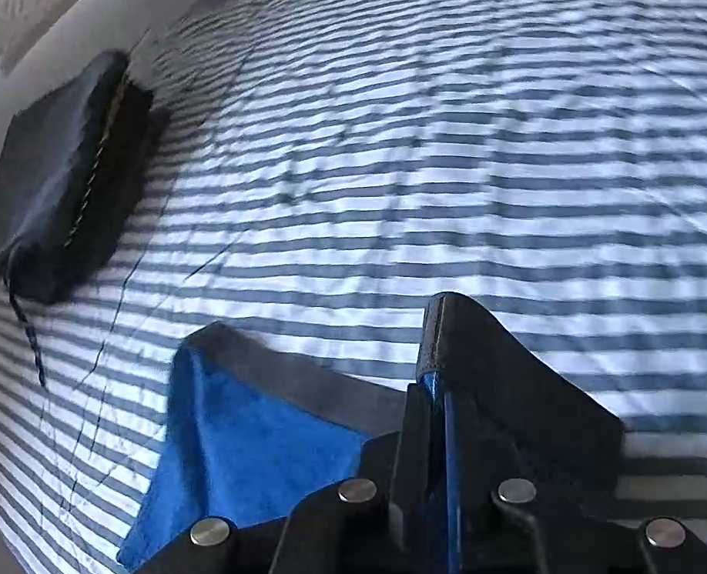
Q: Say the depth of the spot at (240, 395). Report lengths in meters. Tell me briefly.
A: The spot at (240, 395) has a depth from the camera of 0.284 m.
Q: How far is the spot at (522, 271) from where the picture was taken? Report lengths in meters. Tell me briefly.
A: From the viewpoint of this photo, the spot at (522, 271) is 0.251 m away.
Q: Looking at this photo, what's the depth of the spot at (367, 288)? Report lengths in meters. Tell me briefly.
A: The distance between the lens and the spot at (367, 288) is 0.294 m.
